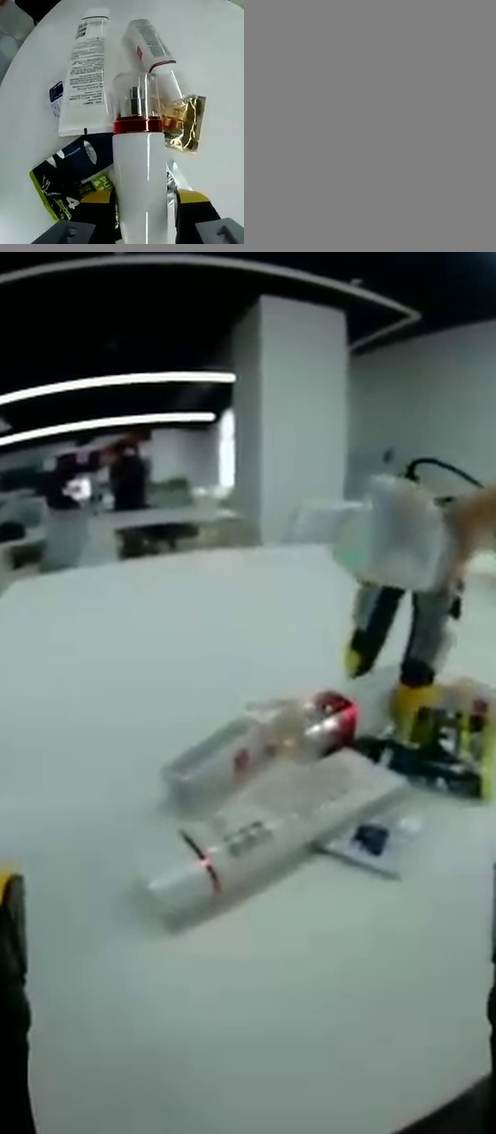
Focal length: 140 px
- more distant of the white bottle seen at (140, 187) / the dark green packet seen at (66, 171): The dark green packet
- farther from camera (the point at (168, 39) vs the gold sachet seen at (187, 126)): The point at (168, 39)
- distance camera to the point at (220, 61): 146mm
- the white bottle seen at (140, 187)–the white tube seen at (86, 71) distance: 120mm
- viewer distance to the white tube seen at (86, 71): 135mm
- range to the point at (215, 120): 131mm
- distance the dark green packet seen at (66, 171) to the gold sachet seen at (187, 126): 137mm
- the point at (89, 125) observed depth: 132mm
